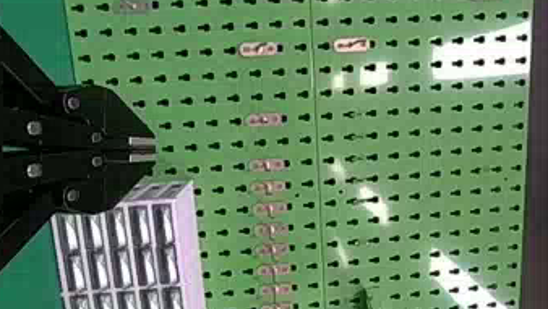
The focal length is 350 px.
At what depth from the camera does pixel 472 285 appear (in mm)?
837

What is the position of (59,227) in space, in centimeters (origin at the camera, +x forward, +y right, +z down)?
(63.7, -37.7, 12.8)

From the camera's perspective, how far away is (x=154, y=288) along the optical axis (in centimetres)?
65.9

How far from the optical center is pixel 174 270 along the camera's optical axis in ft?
2.12

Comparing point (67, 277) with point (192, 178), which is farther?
point (192, 178)

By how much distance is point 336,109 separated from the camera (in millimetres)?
760

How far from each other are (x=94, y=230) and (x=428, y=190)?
695 millimetres

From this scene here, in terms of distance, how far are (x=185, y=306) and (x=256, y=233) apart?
21.5cm

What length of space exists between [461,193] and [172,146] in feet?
2.21

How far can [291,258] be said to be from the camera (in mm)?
815

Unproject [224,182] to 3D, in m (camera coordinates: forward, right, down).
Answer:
(0.783, -0.108, 0.060)

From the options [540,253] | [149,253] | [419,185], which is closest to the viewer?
[149,253]

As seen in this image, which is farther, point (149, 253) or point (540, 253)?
point (540, 253)

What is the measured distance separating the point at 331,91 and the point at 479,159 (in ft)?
1.26

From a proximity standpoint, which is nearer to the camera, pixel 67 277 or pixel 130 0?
pixel 67 277

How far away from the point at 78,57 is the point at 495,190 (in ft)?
3.21

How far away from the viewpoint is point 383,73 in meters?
0.75

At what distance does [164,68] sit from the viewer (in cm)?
74.1

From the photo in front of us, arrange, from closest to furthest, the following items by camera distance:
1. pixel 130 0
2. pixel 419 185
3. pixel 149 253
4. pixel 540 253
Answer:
pixel 149 253
pixel 130 0
pixel 419 185
pixel 540 253

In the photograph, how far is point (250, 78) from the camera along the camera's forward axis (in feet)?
2.45

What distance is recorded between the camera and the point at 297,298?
831 millimetres

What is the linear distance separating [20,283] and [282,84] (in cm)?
57.4

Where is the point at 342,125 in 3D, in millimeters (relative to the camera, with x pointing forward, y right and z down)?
(766, 153, -65)
